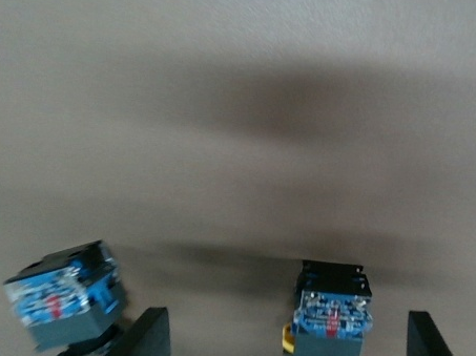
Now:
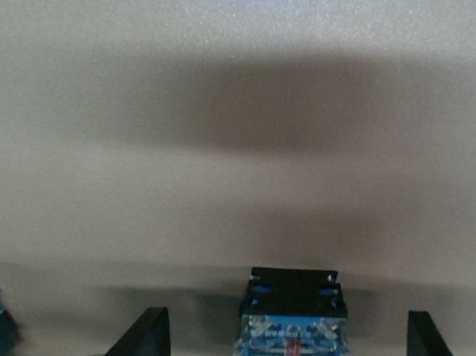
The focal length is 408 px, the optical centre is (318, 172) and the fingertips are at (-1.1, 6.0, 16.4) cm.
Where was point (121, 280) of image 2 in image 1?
[199, 242]
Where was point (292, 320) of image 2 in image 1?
[334, 296]
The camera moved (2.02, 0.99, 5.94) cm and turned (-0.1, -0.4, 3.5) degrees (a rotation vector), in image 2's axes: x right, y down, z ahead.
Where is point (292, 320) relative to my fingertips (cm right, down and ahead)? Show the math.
Same point in image 1: (334, 296)
Lens distortion: small
Without the rotation = (334, 296) rotated by (0.1, 0.4, -3.5) degrees = (344, 294)
Shift in x = 344 - 292 = 52 px
Pixels from centre = 344 - 318 = 26 px
Depth = (focal length * move right - pixels from centre * move ahead) / shift = (408 * 2.02 - 26 * 5.94) / 52 = (824.16 - 154.44) / 52 = 669.72 / 52 = 12.9 cm
Right of the camera = (x - centre x) * depth / focal length = (292 - 318) * 12.9 / 408 = -0.8 cm
Down from the camera = (y - centre y) * depth / focal length = (320 - 172) * 12.9 / 408 = 4.7 cm
Offset = (right, down, depth) - fingertips = (-0.8, 4.7, 12.9) - (-1.1, 6.0, 16.4) = (0.3, -1.3, -3.5) cm
Would closing now pinch that exact spot? maybe
